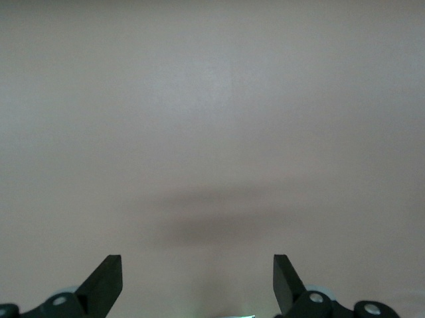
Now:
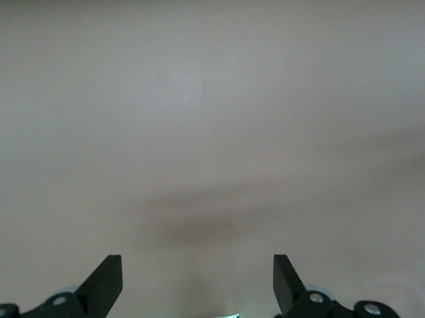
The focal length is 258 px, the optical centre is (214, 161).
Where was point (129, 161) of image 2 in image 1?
[155, 157]
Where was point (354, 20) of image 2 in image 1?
[389, 23]
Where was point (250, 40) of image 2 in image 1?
[281, 41]
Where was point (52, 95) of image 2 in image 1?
[85, 90]
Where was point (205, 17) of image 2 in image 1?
[237, 17]
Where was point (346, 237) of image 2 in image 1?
[369, 245]
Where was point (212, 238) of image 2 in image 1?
[232, 237]
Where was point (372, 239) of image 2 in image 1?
[396, 248]
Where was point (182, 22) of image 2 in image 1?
[215, 22]
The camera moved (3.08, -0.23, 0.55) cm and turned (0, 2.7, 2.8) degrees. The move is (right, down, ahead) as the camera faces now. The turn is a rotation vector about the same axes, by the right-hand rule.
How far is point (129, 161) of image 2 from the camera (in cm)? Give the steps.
Match in image 1: (155, 157)
Lens distortion: small
Corrected for the turn = (155, 157) rotated by (0, -2.7, -2.8) degrees = (142, 160)
Disparity in x = 142 - 129 = 13 px
Pixels from centre = 142 - 214 = -72 px
Depth = (focal length * move right - pixels from centre * move ahead) / disparity = (258 * 3.08 - (-72) * 0.55) / 13 = (794.64 - (-39.6)) / 13 = 834.24 / 13 = 64.2 cm
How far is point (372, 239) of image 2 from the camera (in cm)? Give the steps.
Match in image 1: (396, 248)
Lens distortion: small
Corrected for the turn = (396, 248) rotated by (0, -2.7, -2.8) degrees = (382, 237)
Disparity in x = 382 - 372 = 10 px
Pixels from centre = 382 - 214 = 168 px
Depth = (focal length * move right - pixels from centre * move ahead) / disparity = (258 * 3.08 - 168 * 0.55) / 10 = (794.64 - 92.4) / 10 = 702.24 / 10 = 70.2 cm
